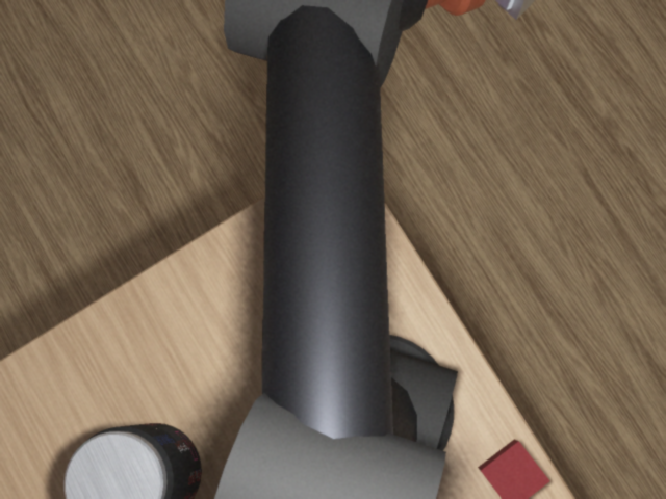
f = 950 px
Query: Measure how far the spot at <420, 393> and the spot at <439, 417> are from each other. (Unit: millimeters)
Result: About 24mm
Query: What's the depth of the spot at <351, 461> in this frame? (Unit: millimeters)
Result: About 521mm
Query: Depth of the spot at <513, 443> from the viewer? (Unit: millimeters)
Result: About 842mm
